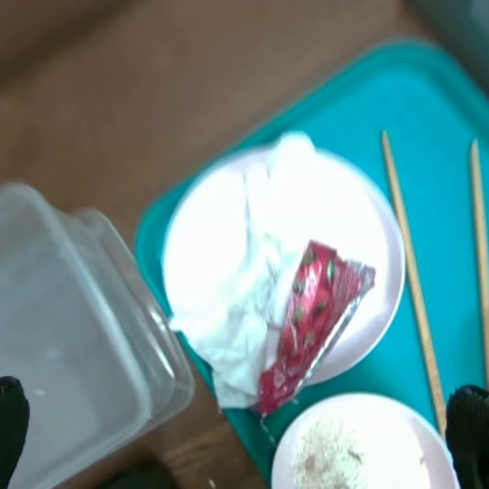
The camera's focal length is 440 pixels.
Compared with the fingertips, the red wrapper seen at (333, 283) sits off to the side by 0.072 meters right.
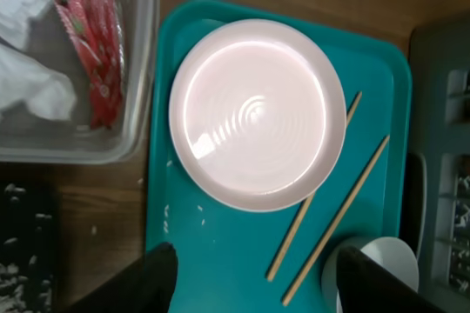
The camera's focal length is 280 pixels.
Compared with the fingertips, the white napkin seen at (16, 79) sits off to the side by 0.158 meters left.
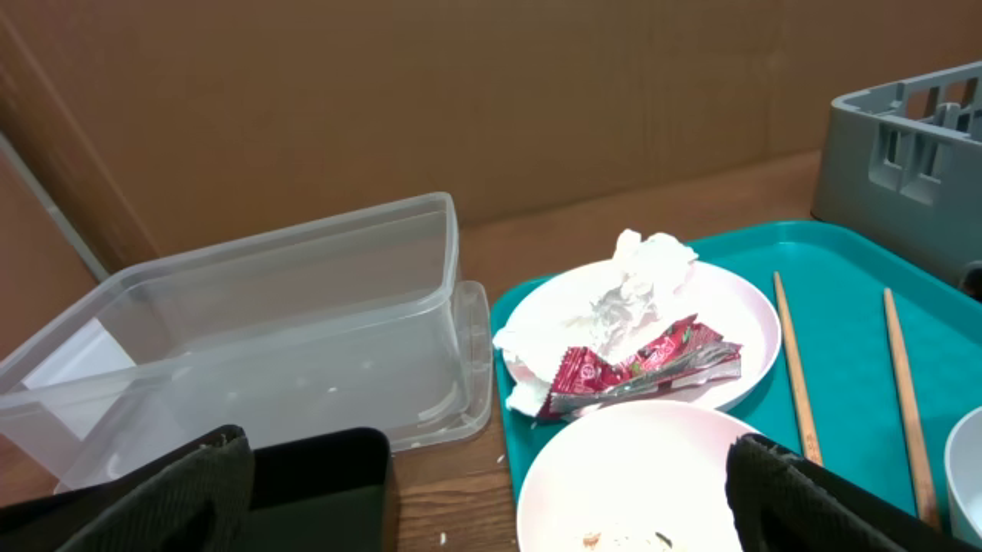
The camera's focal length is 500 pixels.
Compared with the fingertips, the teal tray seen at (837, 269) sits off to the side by 0.268 meters right.
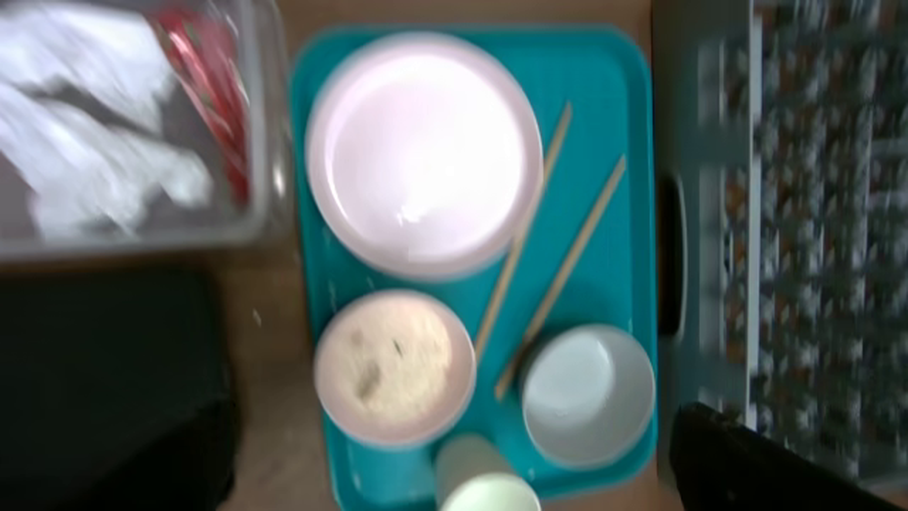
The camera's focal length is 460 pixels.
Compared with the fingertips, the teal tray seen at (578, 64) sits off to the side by 0.106 meters right.
